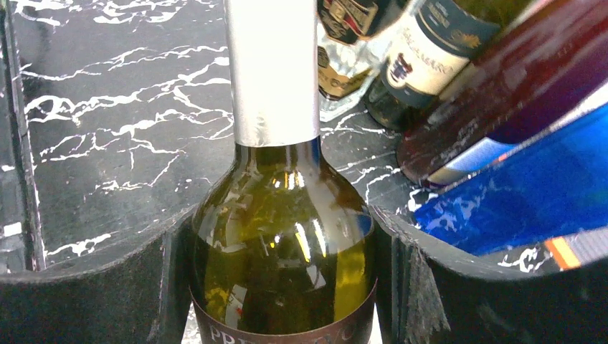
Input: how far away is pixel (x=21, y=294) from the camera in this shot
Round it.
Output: 5 centimetres
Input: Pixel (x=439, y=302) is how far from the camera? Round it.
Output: 7 centimetres
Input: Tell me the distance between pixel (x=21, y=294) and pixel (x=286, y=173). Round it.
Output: 7 centimetres
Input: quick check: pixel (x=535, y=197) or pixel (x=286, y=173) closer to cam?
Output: pixel (x=286, y=173)
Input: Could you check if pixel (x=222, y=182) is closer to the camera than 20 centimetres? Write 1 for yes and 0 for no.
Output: 1
